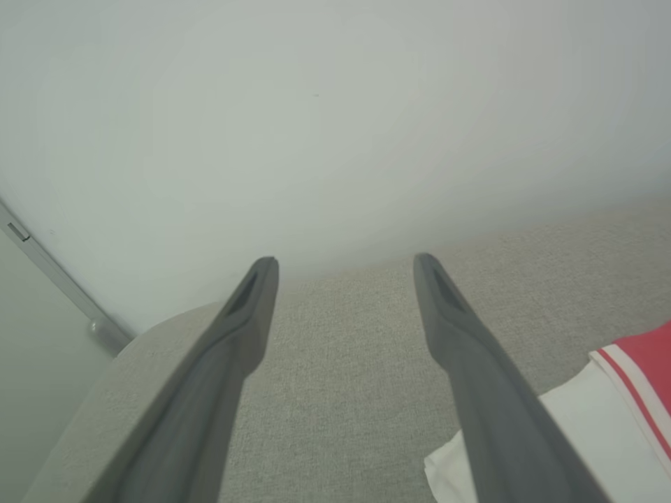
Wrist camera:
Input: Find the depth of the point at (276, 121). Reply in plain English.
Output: Roughly 48.2cm.
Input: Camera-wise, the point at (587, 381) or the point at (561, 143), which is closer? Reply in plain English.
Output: The point at (587, 381) is the nearer one.
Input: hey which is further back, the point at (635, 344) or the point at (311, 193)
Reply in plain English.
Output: The point at (311, 193), I'd say.
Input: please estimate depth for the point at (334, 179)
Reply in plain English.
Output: 52.5cm from the camera.
